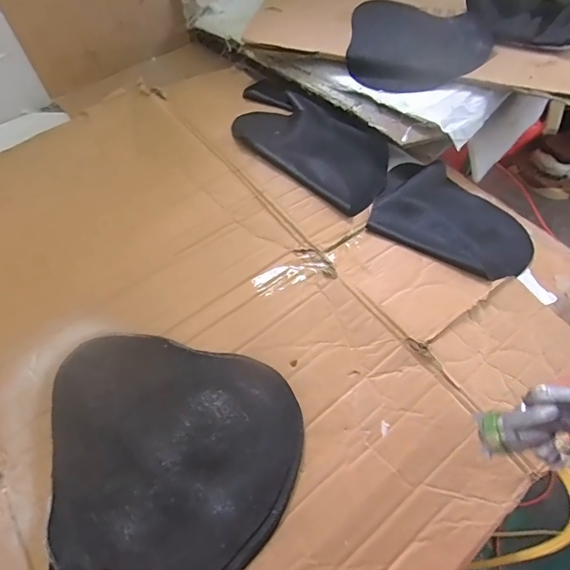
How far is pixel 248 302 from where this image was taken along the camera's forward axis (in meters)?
0.68

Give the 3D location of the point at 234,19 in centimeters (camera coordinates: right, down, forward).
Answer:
(-12.7, -67.4, 104.6)

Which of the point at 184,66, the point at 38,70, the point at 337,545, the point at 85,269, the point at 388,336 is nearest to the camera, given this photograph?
the point at 337,545

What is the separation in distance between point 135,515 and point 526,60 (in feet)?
3.50

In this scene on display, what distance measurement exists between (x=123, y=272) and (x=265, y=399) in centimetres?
33.3

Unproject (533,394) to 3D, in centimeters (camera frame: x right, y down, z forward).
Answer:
(16.1, 7.1, 26.5)

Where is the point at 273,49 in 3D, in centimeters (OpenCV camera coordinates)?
(-2.6, -53.8, 94.0)

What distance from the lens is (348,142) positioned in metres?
0.85

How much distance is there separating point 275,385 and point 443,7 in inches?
37.64

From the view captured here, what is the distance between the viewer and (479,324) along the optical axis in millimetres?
658

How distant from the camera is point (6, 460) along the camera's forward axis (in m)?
0.58

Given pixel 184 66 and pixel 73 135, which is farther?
pixel 184 66

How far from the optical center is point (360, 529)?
0.52 m

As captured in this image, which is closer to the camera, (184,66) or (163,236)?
(163,236)

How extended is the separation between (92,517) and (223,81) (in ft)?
2.92

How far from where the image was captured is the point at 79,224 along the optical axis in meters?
0.76

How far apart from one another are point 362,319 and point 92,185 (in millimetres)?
572

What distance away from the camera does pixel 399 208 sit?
2.549 ft

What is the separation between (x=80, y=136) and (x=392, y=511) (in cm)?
87.9

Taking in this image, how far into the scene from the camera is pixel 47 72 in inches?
38.73

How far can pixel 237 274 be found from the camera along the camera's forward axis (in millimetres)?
704

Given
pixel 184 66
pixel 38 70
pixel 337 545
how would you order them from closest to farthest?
1. pixel 337 545
2. pixel 38 70
3. pixel 184 66

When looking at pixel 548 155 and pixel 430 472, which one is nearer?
pixel 430 472
